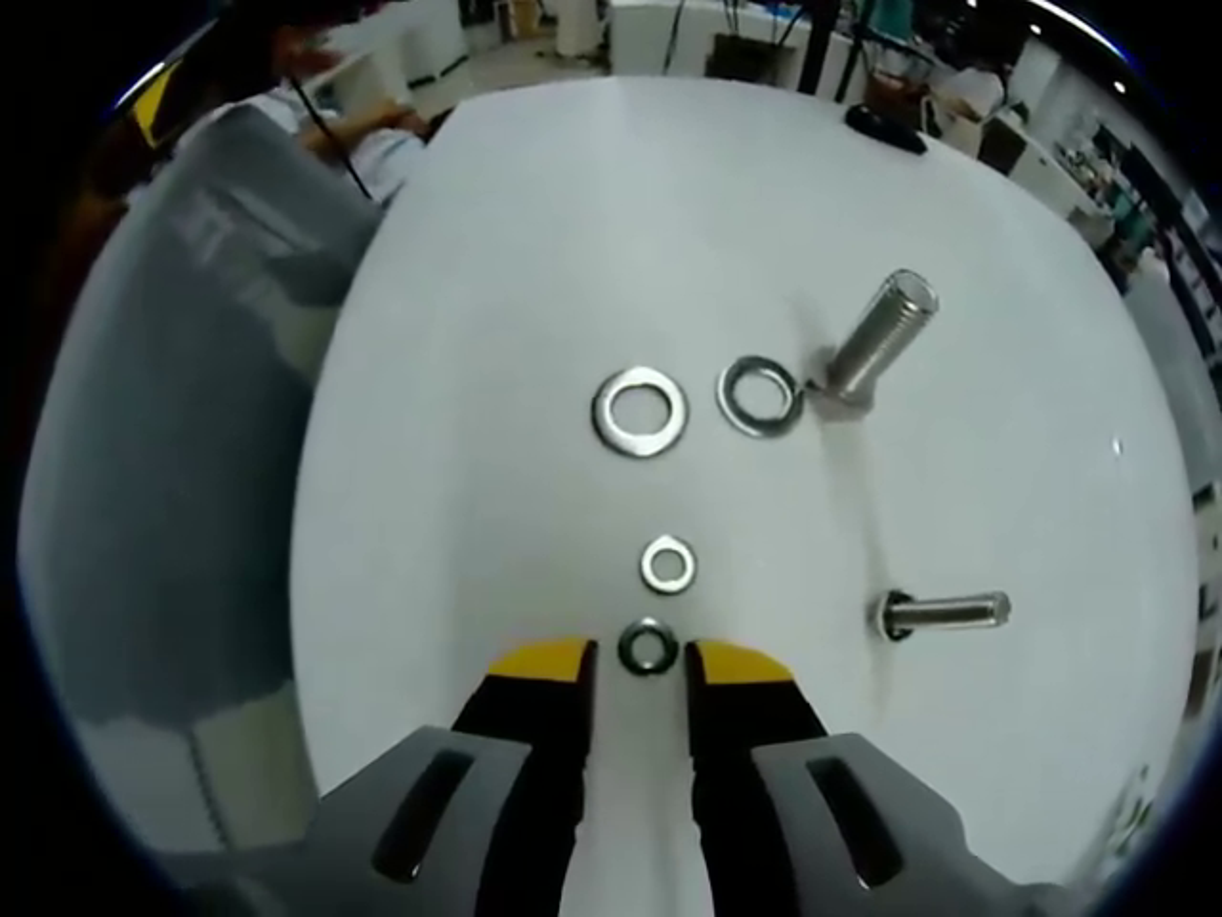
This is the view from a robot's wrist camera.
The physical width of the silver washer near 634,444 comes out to 3.4 centimeters.
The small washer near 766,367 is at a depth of 15.3 centimeters.
